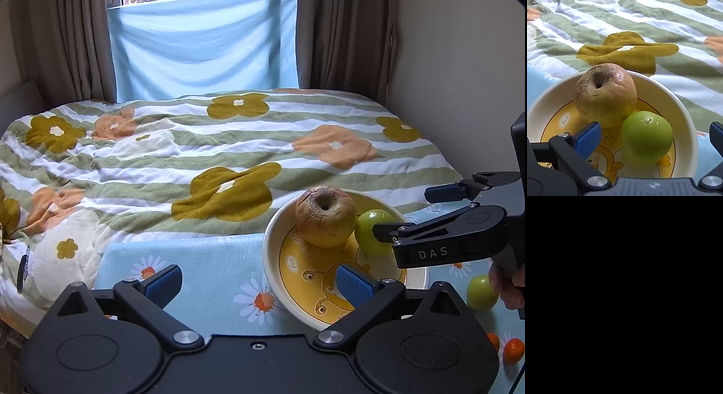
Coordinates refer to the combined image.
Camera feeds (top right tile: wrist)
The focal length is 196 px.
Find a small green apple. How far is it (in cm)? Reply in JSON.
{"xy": [647, 137], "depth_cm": 17.5}
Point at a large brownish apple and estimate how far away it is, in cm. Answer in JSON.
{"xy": [605, 95], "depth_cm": 18.7}
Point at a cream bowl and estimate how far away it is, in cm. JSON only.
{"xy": [685, 116], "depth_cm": 21.3}
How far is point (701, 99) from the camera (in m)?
0.498
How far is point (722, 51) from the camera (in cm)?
63.3
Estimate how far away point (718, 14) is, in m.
0.801
